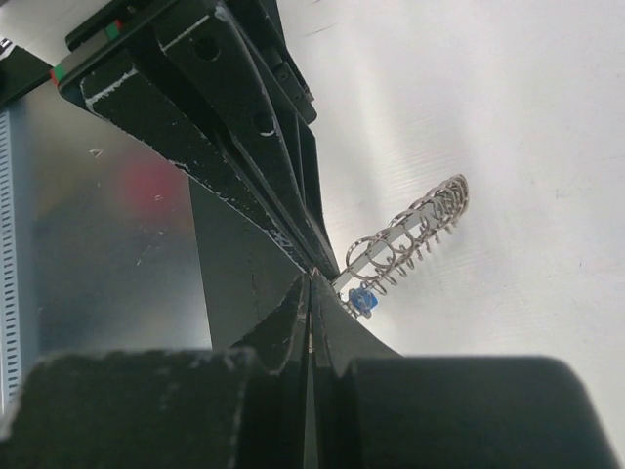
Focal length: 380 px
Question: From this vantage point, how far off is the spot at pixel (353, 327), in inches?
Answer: 3.7

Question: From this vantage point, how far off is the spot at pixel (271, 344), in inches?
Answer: 3.2

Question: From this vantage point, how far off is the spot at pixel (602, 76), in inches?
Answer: 13.8

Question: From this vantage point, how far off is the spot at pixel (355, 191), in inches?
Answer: 16.4

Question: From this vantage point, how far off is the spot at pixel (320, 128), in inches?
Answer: 17.3

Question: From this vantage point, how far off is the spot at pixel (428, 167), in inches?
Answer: 15.5

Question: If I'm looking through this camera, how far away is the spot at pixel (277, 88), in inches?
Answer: 6.3

